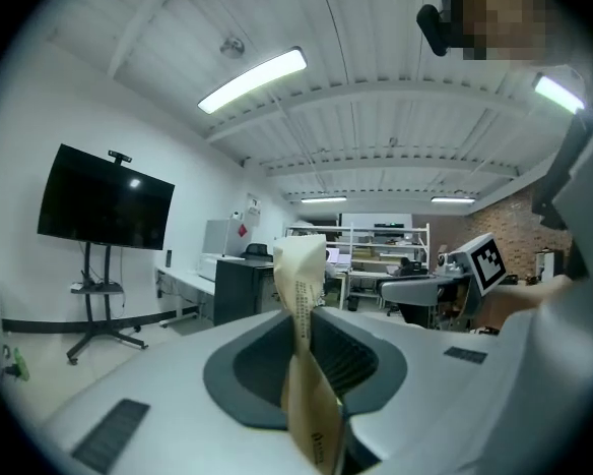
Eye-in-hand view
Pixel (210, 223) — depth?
Close to 3.28 meters.
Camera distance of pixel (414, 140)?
The camera is 2.54 meters from pixel (414, 140).
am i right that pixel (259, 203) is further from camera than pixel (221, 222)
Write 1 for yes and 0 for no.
1
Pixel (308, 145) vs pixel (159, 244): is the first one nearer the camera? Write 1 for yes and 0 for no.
0
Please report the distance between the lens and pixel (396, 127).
Roughly 2.36 meters from the viewpoint.
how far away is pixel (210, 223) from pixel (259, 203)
1.84 meters or so.
